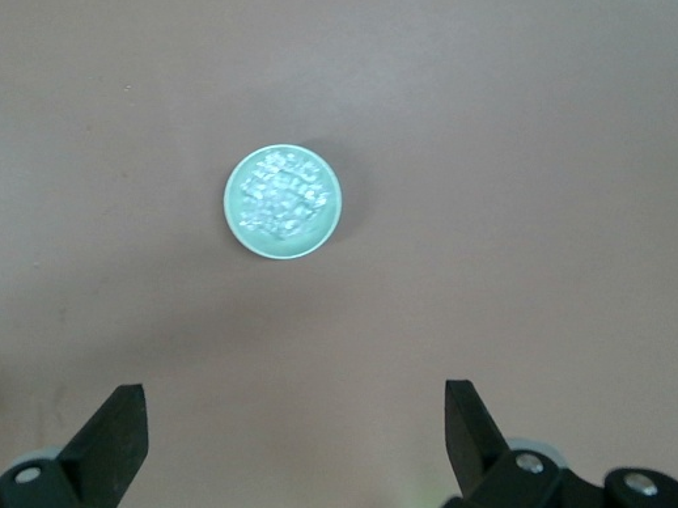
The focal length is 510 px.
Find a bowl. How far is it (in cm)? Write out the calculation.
Location: (284, 203)
Edges: (241, 243), (324, 160)
Span in pixels = sqrt((324 - 241)^2 + (243 - 160)^2) = 117 px
True span ≈ 13.8 cm
Distance from the camera = focal length * true span / span in pixels = 510 * 13.8 / 117 = 60.2 cm
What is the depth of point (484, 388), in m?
0.691
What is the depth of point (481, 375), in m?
0.688
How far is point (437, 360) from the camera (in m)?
0.681
